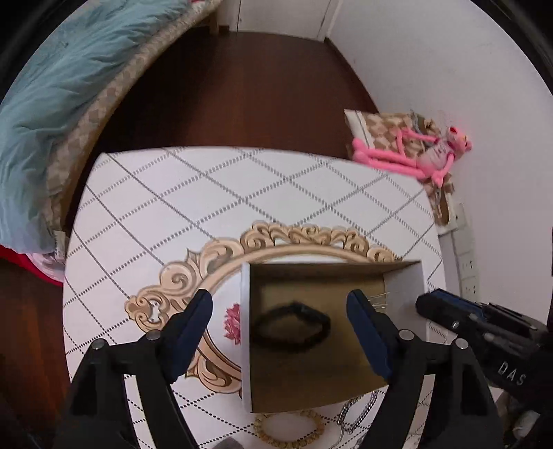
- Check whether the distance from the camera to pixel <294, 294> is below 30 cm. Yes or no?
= yes
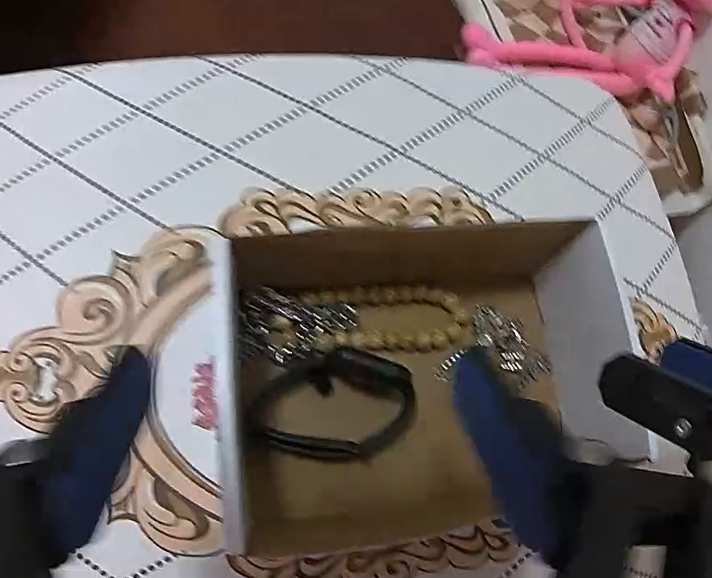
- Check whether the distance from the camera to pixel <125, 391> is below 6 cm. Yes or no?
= no
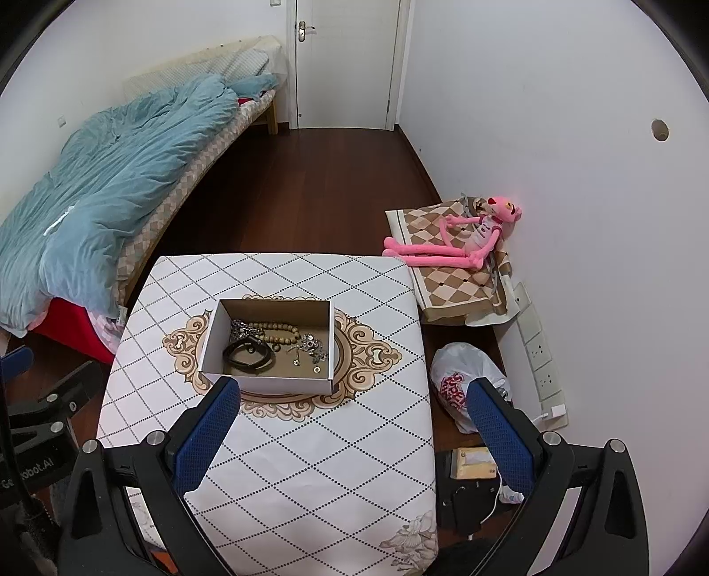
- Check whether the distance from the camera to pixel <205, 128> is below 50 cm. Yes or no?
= no
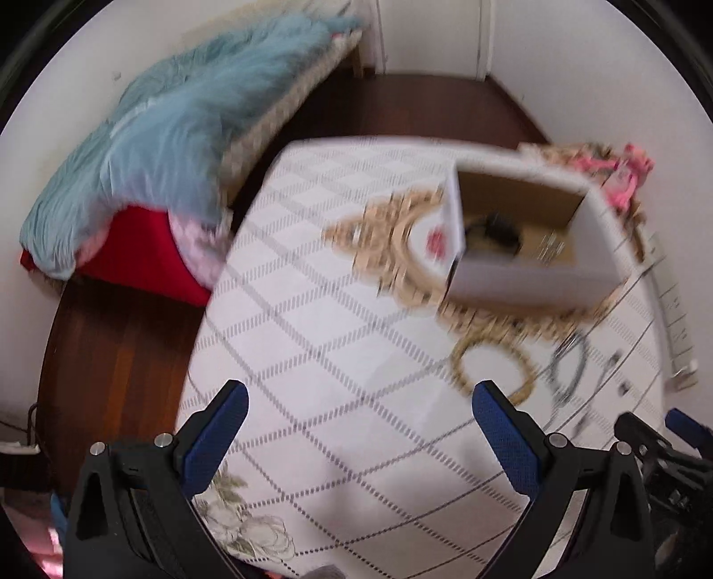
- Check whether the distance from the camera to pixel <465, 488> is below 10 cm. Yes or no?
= no
